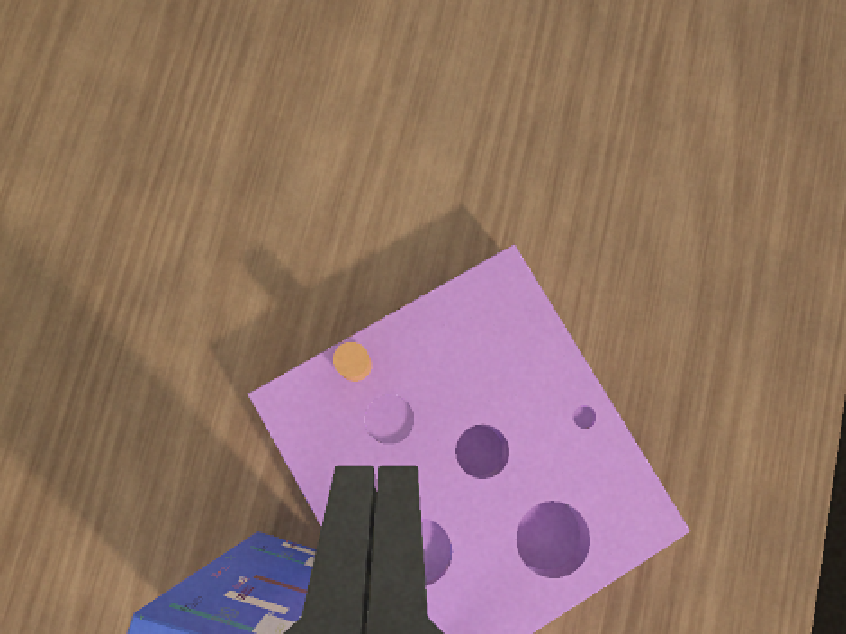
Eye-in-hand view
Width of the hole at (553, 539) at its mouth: 4.4 centimetres
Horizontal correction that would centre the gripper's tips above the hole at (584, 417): 11.7 centimetres
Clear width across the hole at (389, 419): 2.9 centimetres
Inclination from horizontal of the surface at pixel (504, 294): 0 deg
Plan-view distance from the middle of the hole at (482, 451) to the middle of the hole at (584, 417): 6.6 centimetres
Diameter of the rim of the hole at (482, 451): 3.2 centimetres
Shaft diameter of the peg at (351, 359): 2.0 centimetres
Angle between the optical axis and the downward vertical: 11 deg
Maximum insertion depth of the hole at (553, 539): 2.2 centimetres
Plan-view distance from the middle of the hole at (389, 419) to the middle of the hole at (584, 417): 11.8 centimetres
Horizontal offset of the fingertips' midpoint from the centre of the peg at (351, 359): 6.1 centimetres
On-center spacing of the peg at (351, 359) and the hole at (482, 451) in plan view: 9.2 centimetres
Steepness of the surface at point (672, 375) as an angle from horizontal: 0 deg
